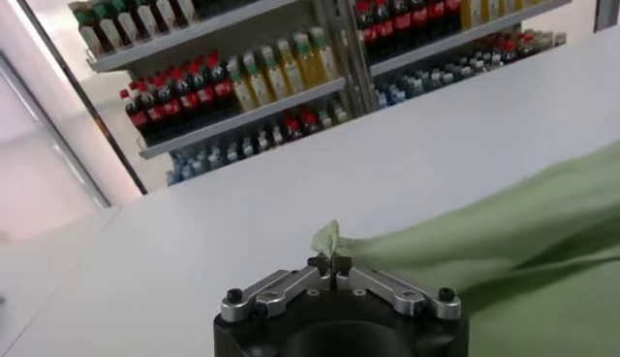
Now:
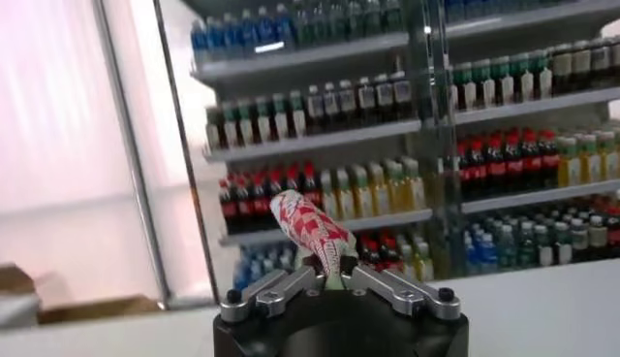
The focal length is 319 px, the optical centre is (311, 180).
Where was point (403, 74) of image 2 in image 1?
out of view
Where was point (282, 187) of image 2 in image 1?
[188, 84]
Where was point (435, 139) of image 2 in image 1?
[334, 1]
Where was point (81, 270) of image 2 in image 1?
[20, 218]
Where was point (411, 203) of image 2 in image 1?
[323, 74]
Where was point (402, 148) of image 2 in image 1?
[311, 16]
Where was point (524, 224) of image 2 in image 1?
[433, 75]
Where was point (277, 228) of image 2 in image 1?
[197, 127]
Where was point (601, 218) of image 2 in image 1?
[500, 56]
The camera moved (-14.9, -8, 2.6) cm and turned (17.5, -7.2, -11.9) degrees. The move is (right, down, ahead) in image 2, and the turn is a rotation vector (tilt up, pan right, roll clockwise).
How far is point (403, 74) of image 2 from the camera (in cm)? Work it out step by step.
In image 1: out of view, so can't triangulate
Estimated depth: about 127.7 cm
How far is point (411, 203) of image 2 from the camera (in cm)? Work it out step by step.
In image 1: (323, 74)
Lens distortion: small
Corrected for the turn = (323, 74) rotated by (-17.5, 7.2, 11.9) degrees = (373, 182)
Parallax in x = 373 - 411 = -38 px
Pixels from centre = 373 - 311 = 62 px
Depth = (focal length * move right - pixels from centre * move ahead) / parallax = (319 * (-14.9) - 62 * 2.6) / (-38) = (-4753.1 - 161.2) / (-38) = -4914.3 / (-38) = 129.3 cm
